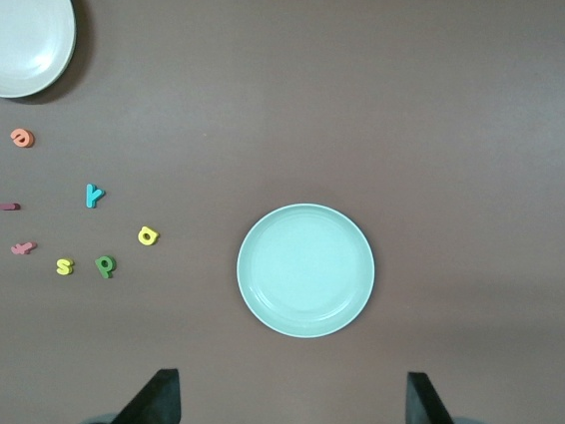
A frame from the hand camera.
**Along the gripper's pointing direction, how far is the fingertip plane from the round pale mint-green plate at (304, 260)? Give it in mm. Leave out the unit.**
410

